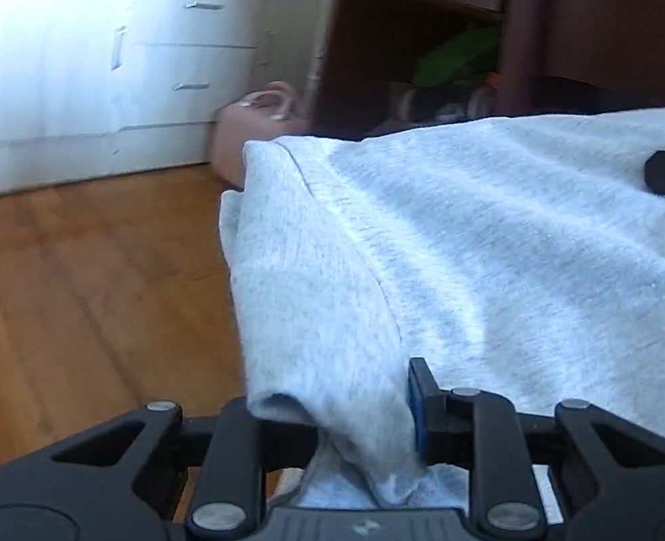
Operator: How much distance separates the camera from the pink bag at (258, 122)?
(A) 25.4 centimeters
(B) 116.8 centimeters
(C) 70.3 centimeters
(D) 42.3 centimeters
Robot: (B)
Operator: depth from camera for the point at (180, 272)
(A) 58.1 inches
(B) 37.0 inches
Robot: (B)
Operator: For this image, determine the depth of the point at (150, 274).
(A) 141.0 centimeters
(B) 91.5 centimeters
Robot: (B)
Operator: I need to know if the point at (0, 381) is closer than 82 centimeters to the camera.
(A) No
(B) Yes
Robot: (B)
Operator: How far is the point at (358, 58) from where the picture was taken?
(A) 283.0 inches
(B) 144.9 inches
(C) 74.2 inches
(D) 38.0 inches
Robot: (D)
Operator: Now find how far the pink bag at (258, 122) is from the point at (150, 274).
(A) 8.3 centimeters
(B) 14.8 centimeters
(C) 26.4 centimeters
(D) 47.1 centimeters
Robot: (D)
